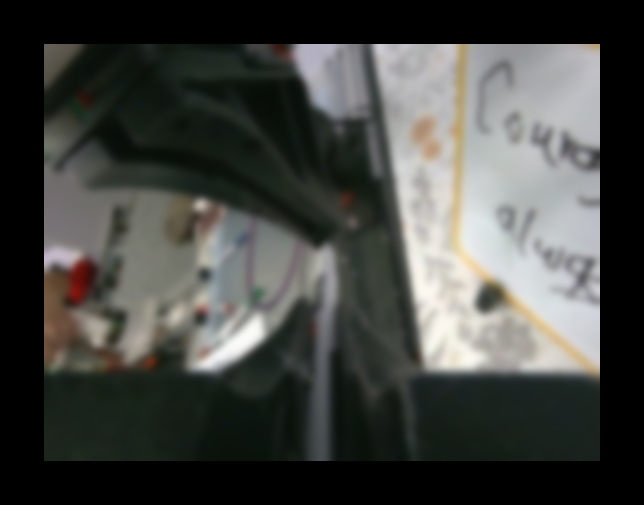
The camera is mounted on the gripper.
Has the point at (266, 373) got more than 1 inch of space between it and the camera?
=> Yes.
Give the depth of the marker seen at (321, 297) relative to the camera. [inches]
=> 5.7 inches.
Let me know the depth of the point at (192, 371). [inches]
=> 1.3 inches.
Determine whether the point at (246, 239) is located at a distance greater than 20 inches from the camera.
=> Yes.
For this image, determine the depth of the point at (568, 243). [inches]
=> 9.4 inches.
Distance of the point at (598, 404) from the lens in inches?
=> 1.2 inches.
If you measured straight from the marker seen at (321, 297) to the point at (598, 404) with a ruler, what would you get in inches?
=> 4.5 inches.
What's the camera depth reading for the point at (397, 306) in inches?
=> 17.5 inches.
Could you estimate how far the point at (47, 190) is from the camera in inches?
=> 79.7 inches.
